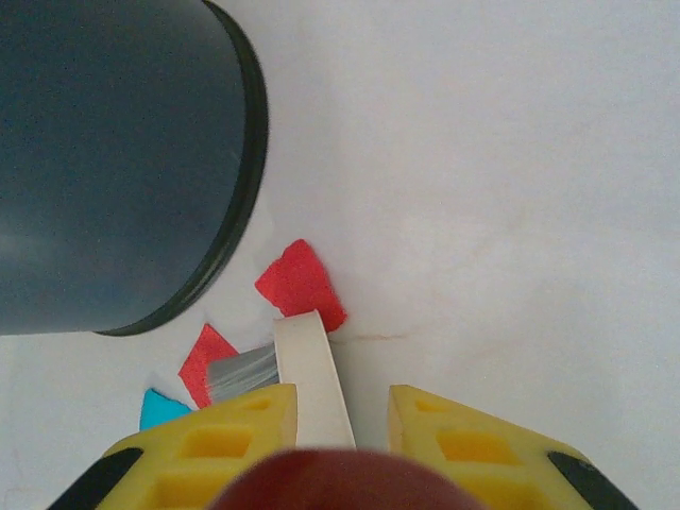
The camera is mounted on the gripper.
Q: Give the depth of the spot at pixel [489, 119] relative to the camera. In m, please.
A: 0.179 metres
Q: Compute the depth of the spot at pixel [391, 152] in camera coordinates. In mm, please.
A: 198 millimetres
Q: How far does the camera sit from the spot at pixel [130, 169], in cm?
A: 17.2 centimetres
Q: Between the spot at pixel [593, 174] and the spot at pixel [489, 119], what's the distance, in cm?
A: 4.7 centimetres
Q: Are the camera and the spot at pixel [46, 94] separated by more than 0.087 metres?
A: yep
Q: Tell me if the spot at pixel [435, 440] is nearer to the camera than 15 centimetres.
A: yep
